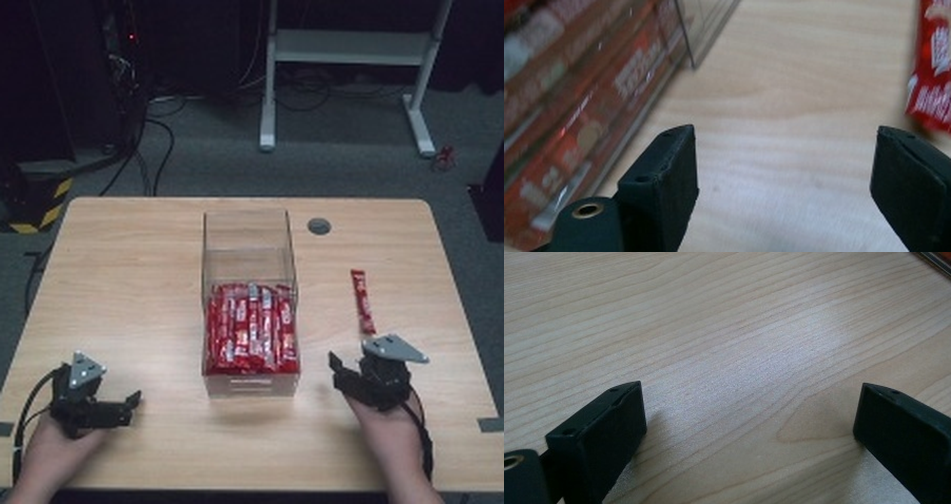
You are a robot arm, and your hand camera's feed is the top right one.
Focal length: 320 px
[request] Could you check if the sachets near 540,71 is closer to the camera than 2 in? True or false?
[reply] false
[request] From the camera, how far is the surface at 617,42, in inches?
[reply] about 5.8 in
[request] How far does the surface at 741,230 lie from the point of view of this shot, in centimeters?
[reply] about 13.8 cm
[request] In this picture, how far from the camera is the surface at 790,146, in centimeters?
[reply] about 16.1 cm
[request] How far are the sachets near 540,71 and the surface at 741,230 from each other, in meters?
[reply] about 0.096 m
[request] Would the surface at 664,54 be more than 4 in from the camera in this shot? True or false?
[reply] true
